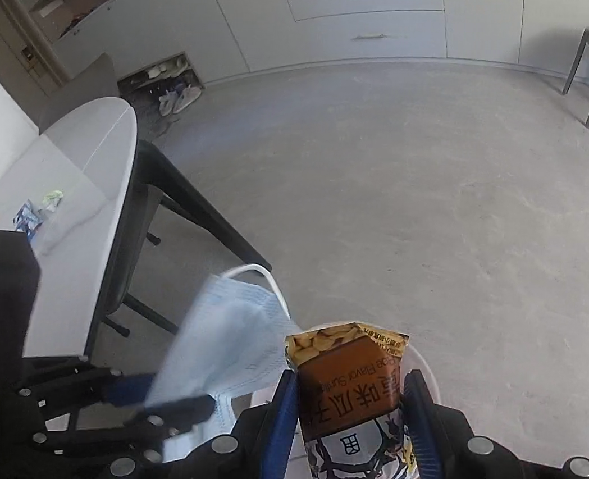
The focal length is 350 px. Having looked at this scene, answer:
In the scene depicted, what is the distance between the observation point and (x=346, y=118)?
1.536m

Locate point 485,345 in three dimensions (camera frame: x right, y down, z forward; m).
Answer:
(0.524, 0.281, 0.813)

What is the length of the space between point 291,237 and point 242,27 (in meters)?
1.404

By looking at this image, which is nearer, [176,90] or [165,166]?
[165,166]

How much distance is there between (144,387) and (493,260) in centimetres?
104.0

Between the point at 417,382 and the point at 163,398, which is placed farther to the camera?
the point at 163,398

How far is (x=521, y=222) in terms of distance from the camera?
0.976 metres

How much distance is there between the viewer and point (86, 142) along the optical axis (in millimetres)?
592

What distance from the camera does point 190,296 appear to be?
1249 mm

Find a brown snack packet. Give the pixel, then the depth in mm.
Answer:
(350,390), 102 mm

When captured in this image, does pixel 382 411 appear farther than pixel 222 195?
No

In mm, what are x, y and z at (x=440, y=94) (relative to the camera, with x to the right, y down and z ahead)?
(662, -725, 1459)

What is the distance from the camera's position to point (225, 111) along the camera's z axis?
6.373 ft

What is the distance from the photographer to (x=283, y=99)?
1.803 meters

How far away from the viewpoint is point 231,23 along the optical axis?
1.750m

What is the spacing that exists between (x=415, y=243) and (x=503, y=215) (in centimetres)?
32.9

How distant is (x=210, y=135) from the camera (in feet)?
6.040

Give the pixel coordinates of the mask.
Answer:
(227, 340)

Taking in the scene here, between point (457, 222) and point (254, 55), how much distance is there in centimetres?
161.3
